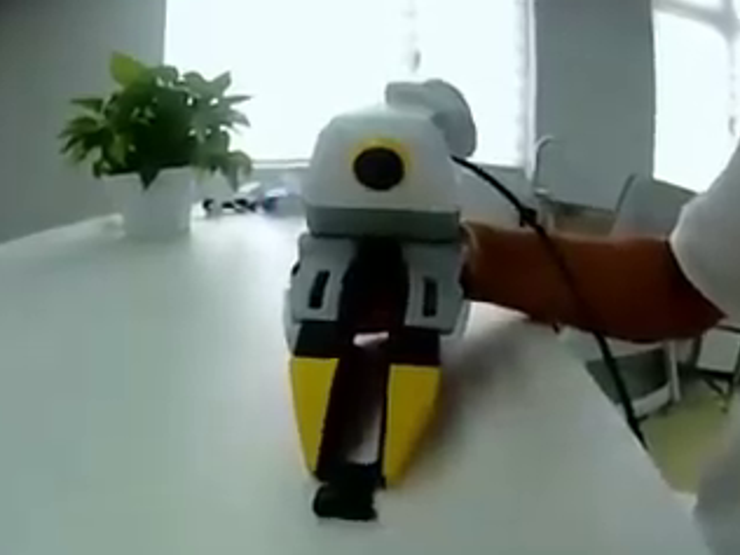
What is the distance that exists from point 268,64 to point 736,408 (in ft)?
9.326

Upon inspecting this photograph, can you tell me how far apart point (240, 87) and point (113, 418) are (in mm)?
2298

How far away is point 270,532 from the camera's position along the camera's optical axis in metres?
0.145

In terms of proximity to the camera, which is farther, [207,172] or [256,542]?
[207,172]

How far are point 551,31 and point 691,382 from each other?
1.891 meters

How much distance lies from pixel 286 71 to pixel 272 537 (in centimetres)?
235.1

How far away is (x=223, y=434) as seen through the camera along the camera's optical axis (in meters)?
0.204

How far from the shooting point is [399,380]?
0.193m

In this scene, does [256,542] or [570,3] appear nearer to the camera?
[256,542]

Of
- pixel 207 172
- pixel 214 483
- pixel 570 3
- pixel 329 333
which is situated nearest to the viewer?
pixel 214 483

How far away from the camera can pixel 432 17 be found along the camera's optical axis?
2.110 meters

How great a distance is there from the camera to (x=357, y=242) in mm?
240

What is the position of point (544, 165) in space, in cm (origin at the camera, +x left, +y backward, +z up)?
(-78.5, -211.4, 53.1)

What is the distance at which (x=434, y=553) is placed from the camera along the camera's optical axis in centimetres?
13.8

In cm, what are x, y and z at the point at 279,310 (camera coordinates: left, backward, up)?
(7.2, -39.5, -2.6)

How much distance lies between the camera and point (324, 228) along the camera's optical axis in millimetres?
234

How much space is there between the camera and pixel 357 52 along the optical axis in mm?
2170

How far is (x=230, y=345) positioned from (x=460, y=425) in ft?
0.537

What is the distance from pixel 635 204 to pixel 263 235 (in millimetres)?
622

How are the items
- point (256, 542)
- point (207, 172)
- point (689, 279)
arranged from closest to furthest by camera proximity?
1. point (256, 542)
2. point (689, 279)
3. point (207, 172)

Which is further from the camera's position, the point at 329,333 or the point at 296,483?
the point at 329,333

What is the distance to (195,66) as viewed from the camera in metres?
2.203

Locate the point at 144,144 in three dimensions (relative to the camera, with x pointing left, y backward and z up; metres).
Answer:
(0.367, -0.756, 0.241)
